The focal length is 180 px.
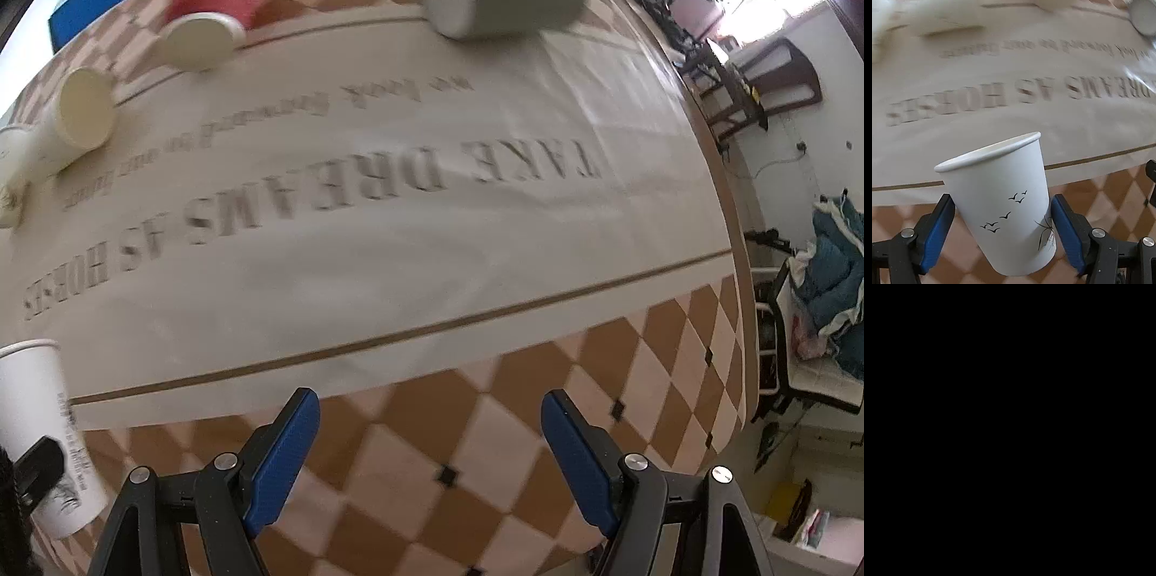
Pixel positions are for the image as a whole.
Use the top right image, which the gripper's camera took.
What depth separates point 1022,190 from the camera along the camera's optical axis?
92 millimetres

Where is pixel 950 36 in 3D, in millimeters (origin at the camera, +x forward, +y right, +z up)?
(206, -83, 143)

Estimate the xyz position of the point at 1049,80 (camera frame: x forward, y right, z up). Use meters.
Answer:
(0.216, 0.044, 0.076)

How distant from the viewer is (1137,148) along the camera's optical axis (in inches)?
8.93

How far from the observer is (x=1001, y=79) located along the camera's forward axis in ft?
0.690

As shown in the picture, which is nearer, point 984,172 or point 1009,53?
point 984,172

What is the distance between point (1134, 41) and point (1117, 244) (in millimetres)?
333

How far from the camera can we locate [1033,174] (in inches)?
3.83

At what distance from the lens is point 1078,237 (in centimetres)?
7.2

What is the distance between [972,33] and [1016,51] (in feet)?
0.212

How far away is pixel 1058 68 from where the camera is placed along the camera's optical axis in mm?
219

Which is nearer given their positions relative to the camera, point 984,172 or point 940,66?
point 984,172

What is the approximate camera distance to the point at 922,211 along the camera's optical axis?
0.193m

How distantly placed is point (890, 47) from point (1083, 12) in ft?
0.996

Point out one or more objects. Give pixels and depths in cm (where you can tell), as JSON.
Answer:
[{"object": "grey cup", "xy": [1155, 16]}, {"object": "white paper cup", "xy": [1001, 202], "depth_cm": 8.8}, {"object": "cream cup", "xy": [947, 6], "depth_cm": 14.6}]

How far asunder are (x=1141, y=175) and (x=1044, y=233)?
0.713 ft

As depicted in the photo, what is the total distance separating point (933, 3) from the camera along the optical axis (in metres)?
0.143

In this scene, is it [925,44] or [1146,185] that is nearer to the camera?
[925,44]
